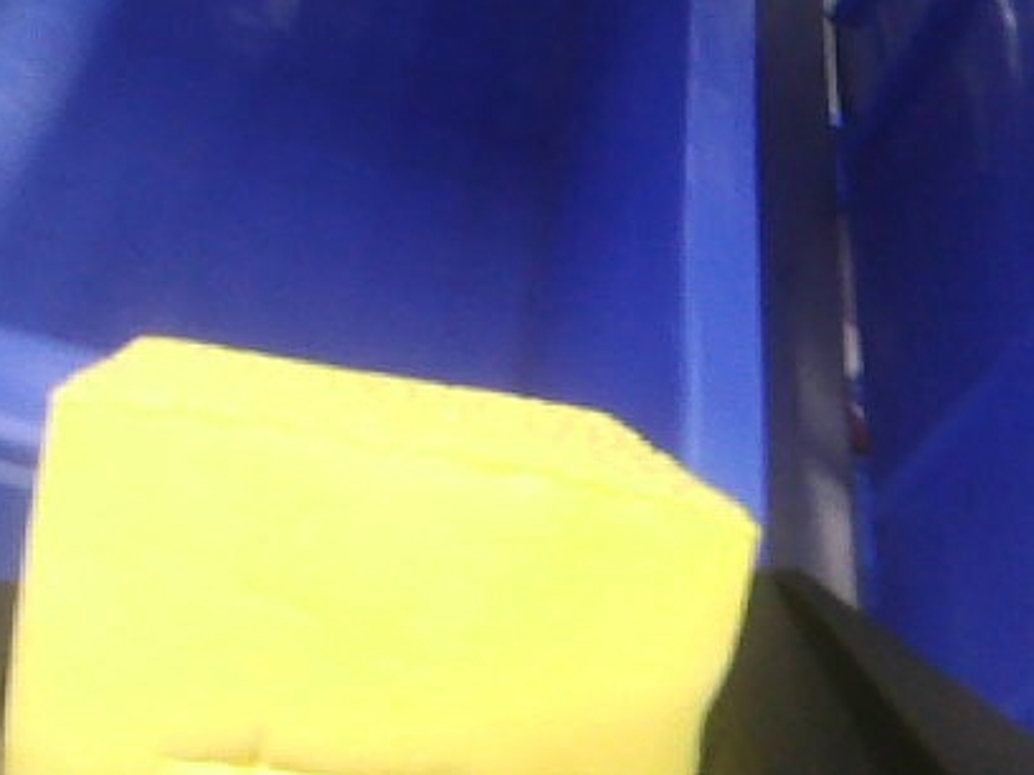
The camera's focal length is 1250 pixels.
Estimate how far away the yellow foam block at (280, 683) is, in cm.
8.5
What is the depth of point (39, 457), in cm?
23.0
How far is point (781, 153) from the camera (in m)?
0.54
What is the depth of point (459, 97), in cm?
56.2
